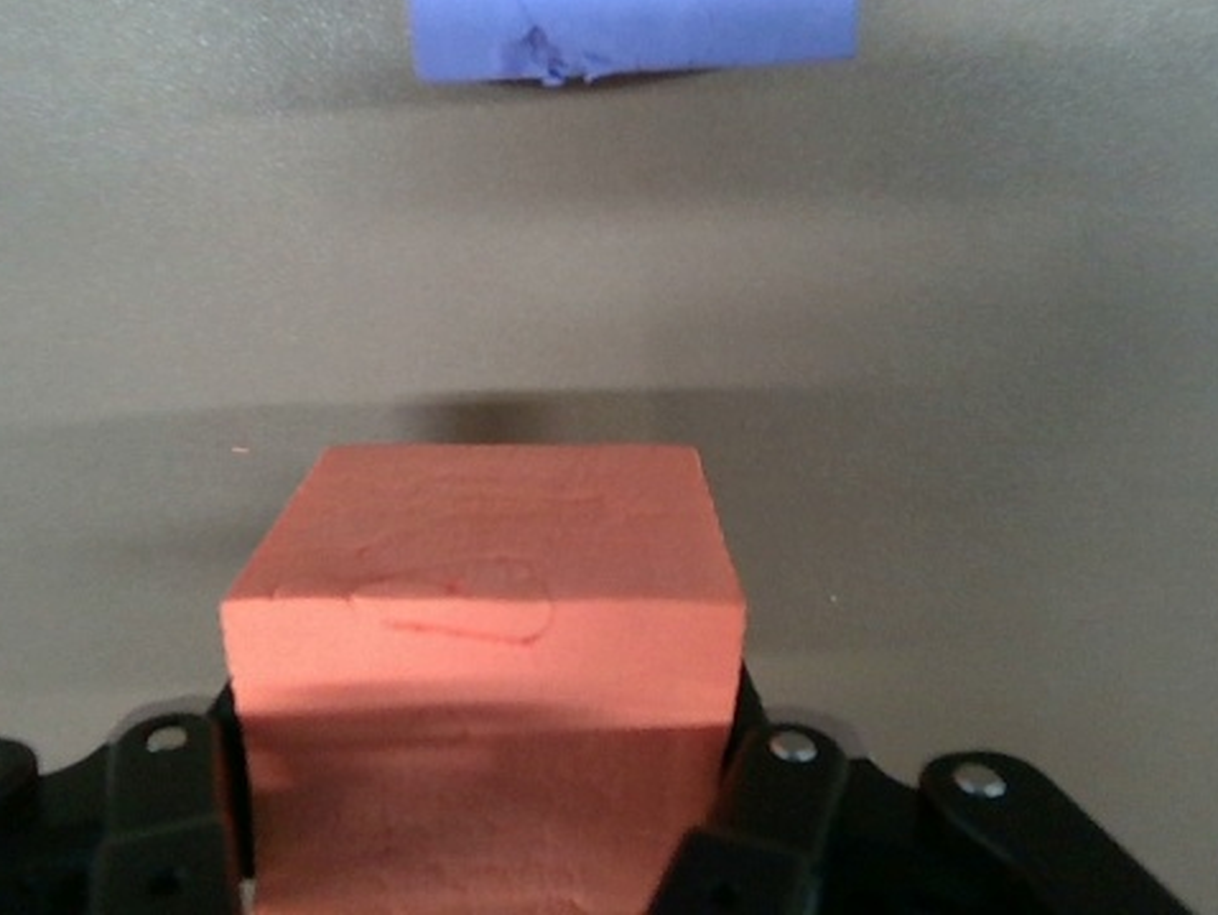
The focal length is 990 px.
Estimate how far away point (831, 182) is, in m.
0.199
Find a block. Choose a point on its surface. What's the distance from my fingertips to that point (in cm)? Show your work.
Where the fingertips would meet: at (504, 687), depth ≈ 16.4 cm
Block: at (482, 641), depth ≈ 11.7 cm
Ahead = object depth − fingertip depth = 11.7 − 16.4 = -4.7 cm
Right of the fingertips ≈ 0.0 cm
Down from the fingertips ≈ -2.4 cm
Total distance = √(ahead² + right² + down²) = √((-4.7)² + 0.0² + (-2.4)²) = 5.3 cm
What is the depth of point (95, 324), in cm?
20.3
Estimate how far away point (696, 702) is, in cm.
12.0
